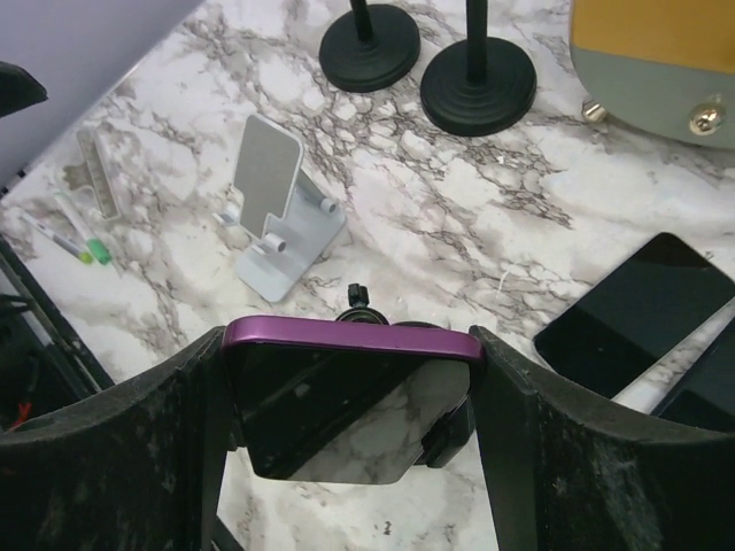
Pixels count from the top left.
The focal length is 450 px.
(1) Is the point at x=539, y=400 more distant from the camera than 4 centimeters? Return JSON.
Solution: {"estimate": true}
